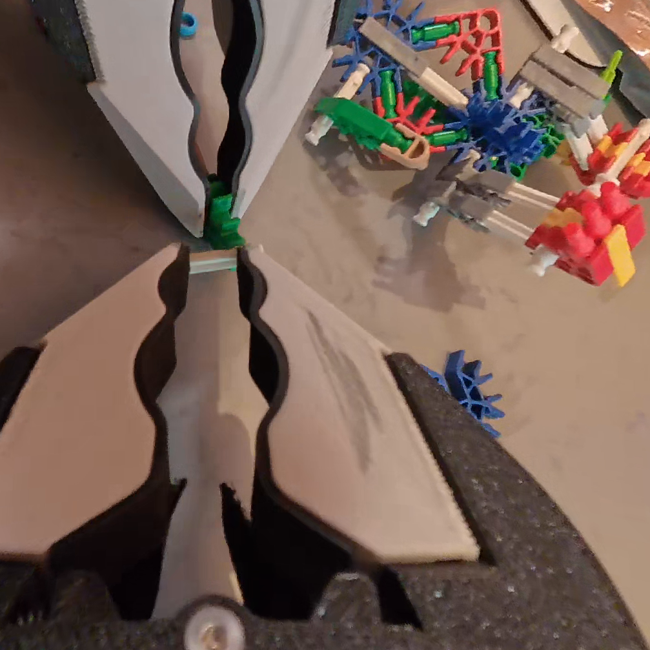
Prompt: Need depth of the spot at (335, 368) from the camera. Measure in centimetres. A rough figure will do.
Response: 9 cm

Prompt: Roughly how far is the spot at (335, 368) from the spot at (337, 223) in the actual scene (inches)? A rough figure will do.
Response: 5 in

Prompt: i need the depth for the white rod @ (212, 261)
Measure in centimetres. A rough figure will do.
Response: 15 cm

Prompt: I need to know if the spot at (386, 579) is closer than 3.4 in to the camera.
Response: yes

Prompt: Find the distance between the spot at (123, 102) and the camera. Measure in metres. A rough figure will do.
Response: 0.12 m

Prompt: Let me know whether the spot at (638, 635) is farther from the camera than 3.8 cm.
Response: yes

